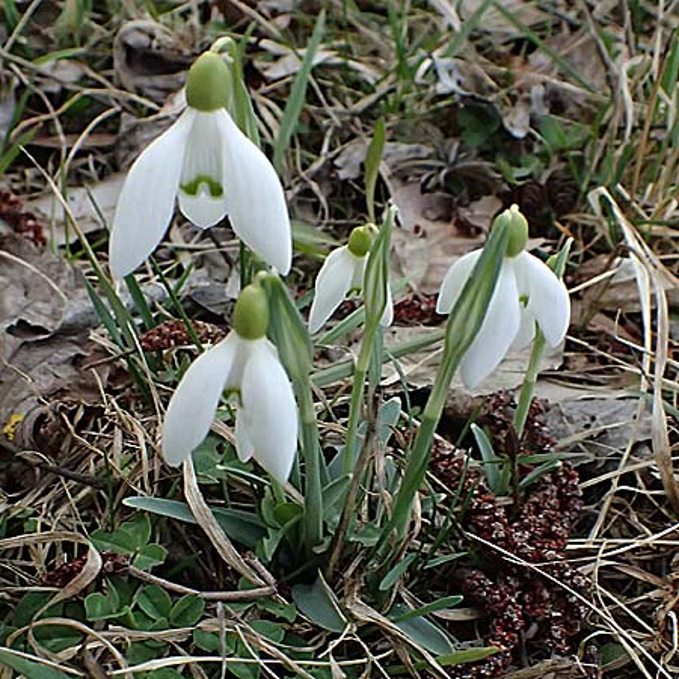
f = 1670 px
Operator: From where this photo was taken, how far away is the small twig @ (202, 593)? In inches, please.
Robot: The small twig @ (202, 593) is at a depth of 11.4 inches.
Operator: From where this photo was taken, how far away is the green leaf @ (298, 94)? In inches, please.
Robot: The green leaf @ (298, 94) is at a depth of 16.4 inches.
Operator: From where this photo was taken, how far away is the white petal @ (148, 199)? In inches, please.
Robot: The white petal @ (148, 199) is at a depth of 10.1 inches.
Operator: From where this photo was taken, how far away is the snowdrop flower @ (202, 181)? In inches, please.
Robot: The snowdrop flower @ (202, 181) is at a depth of 10.3 inches.
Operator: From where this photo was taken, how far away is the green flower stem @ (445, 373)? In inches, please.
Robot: The green flower stem @ (445, 373) is at a depth of 10.8 inches.
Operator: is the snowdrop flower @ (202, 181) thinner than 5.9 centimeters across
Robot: Yes
